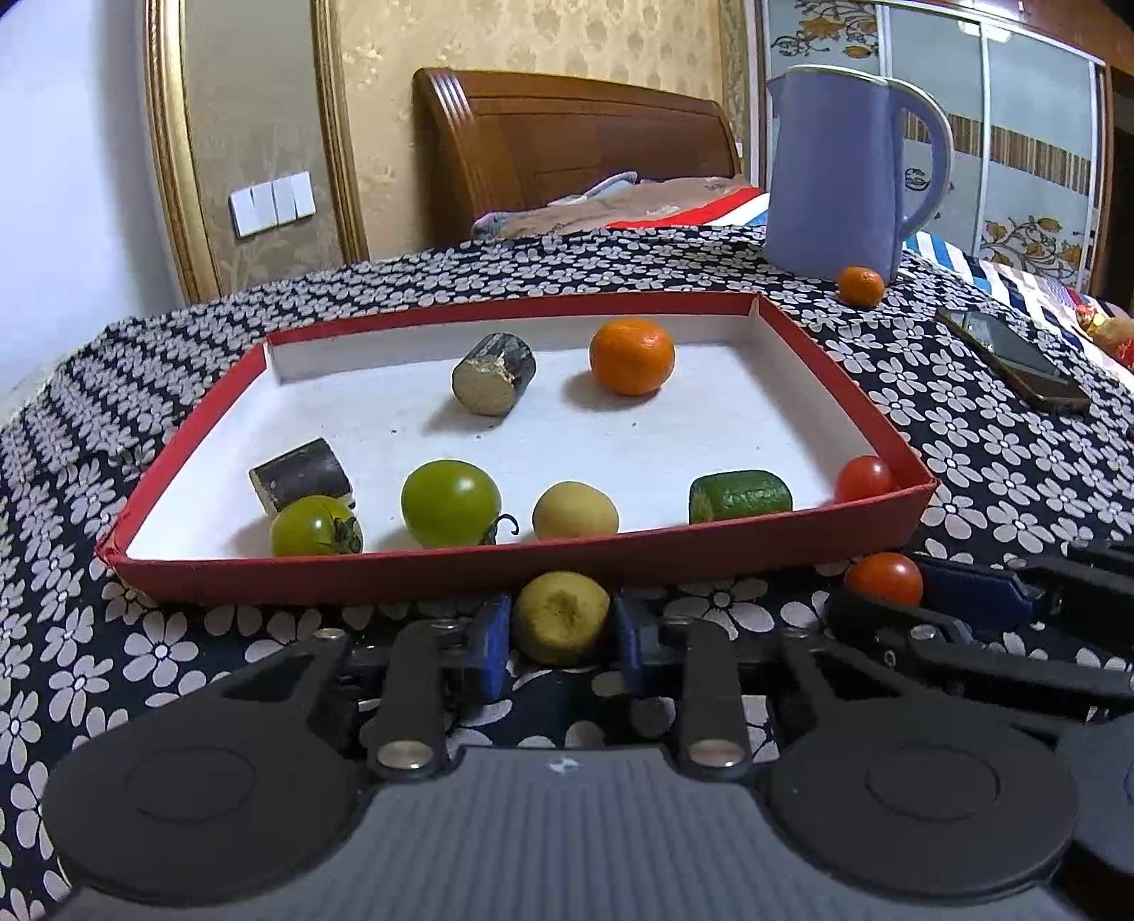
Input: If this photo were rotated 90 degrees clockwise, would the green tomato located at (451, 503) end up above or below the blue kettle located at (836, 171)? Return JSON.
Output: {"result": "above"}
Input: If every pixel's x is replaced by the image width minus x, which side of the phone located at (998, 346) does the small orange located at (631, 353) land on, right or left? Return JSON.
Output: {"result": "right"}
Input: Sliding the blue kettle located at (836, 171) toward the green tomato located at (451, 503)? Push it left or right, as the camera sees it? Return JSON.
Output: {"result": "left"}
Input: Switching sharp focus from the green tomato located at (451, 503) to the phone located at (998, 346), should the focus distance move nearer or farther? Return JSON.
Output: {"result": "farther"}
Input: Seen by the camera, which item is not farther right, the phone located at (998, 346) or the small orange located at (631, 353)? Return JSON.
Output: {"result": "the small orange"}
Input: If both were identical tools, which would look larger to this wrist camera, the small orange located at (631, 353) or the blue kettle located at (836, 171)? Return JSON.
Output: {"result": "the small orange"}
